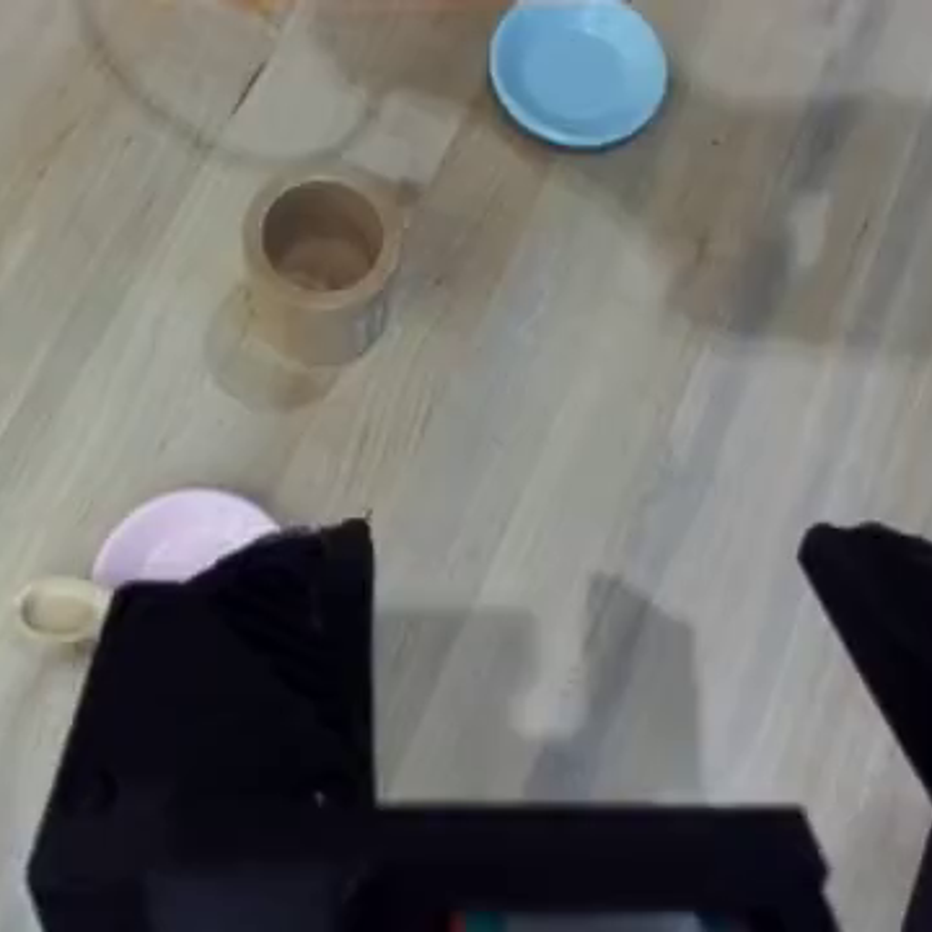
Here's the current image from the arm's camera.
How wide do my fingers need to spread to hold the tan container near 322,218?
about 2 inches
